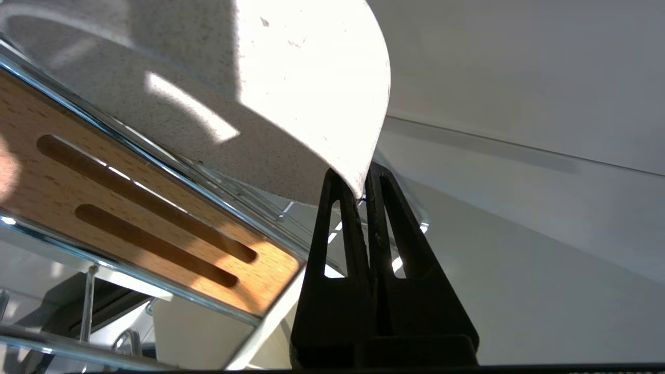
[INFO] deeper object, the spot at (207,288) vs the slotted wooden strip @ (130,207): The spot at (207,288).
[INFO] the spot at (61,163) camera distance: 0.133 m.
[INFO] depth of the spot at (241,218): 0.180 m.
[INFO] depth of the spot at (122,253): 0.158 m.
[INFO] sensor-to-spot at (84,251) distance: 0.149 m.
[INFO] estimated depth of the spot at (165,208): 0.160 m.
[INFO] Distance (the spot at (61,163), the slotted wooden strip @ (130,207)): 0.031 m.
